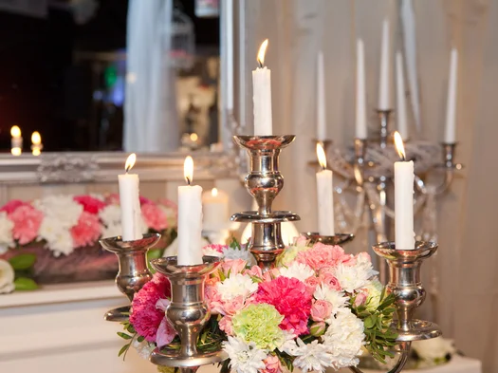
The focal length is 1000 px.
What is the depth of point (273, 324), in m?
1.084
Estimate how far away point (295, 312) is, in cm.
110.0
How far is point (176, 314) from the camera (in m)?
1.047
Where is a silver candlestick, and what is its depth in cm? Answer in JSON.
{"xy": [265, 196], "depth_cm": 119.8}
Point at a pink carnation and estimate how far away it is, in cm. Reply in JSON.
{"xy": [149, 307], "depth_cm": 113.9}
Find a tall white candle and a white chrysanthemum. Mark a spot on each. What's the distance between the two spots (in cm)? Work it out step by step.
Tall white candle: pixel (403, 198), depth ≈ 113.6 cm
White chrysanthemum: pixel (344, 339), depth ≈ 110.8 cm
Difference across the image ≈ 16.9 cm
Depth difference = 113.6 - 110.8 = 2.8 cm
Total distance = √(difference across the image² + depth difference²) = √(16.9² + 2.8²) = 17.1 cm
